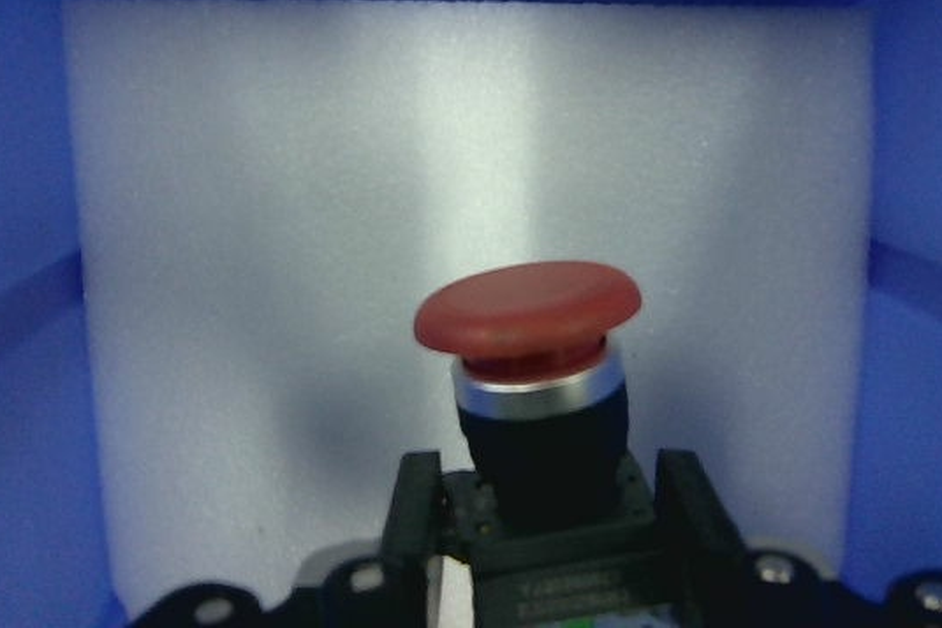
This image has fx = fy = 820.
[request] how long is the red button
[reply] 41 millimetres
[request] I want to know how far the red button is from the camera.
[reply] 141 millimetres
